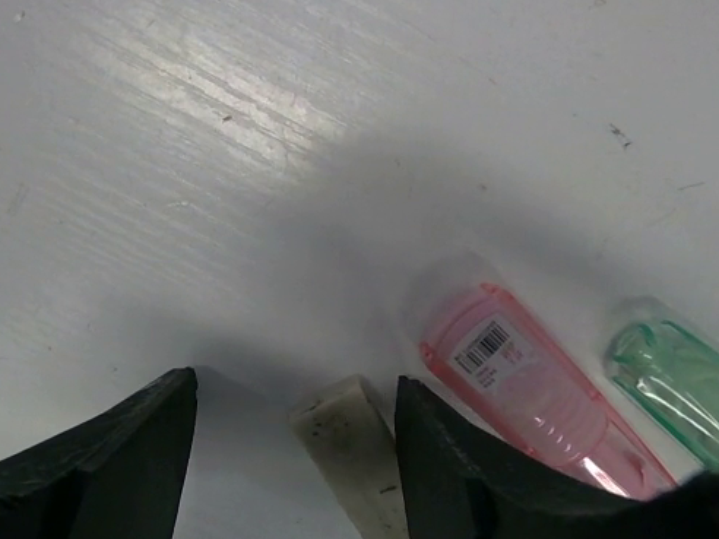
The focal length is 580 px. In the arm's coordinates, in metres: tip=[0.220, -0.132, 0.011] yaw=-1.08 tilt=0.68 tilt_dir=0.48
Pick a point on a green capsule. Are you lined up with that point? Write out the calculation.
Green capsule: pixel (694, 399)
Spot straight below the gripper: (291, 384)
Gap right in the image: about 0.099 m
Gap up in the image: about 0.001 m
Image right, in the arm's axes = (cos(yaw), sin(yaw)) = (cos(-1.08), sin(-1.08)) = (0.471, -0.882)
Image up, in the arm's axes = (-sin(yaw), cos(yaw)) = (0.882, 0.471)
Move = gap right * image right + gap up * image up = 0.099 * (0.471, -0.882) + 0.001 * (0.882, 0.471) = (0.048, -0.087) m
Goal = tip + move = (0.220, -0.132) + (0.048, -0.087) = (0.268, -0.219) m
Distance to move = sqrt(0.048^2 + (-0.087)^2) = 0.099 m
Lined up (within 0.02 m)? 0.099 >= 0.02, so no
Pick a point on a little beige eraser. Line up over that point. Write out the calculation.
Little beige eraser: pixel (355, 465)
Spot straight below the gripper: (291, 384)
Gap right in the image: about 0.017 m
Gap up in the image: about -0.018 m
Image right, in the arm's axes = (cos(yaw), sin(yaw)) = (cos(-1.08), sin(-1.08)) = (0.471, -0.882)
Image up, in the arm's axes = (-sin(yaw), cos(yaw)) = (0.882, 0.471)
Move = gap right * image right + gap up * image up = 0.017 * (0.471, -0.882) + (-0.018) * (0.882, 0.471) = (-0.008, -0.023) m
Goal = tip + move = (0.220, -0.132) + (-0.008, -0.023) = (0.212, -0.155) m
Distance to move = sqrt((-0.008)^2 + (-0.023)^2) = 0.024 m
Already lined up (within 0.02 m)? 0.024 >= 0.02, so no
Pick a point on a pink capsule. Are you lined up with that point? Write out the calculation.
Pink capsule: pixel (519, 384)
Spot straight below the gripper: (291, 384)
Gap right in the image: about 0.055 m
Gap up in the image: about 0.005 m
Image right, in the arm's axes = (cos(yaw), sin(yaw)) = (cos(-1.08), sin(-1.08)) = (0.471, -0.882)
Image up, in the arm's axes = (-sin(yaw), cos(yaw)) = (0.882, 0.471)
Move = gap right * image right + gap up * image up = 0.055 * (0.471, -0.882) + 0.005 * (0.882, 0.471) = (0.030, -0.046) m
Goal = tip + move = (0.220, -0.132) + (0.030, -0.046) = (0.250, -0.178) m
Distance to move = sqrt(0.030^2 + (-0.046)^2) = 0.055 m
Lined up (within 0.02 m)? 0.055 >= 0.02, so no
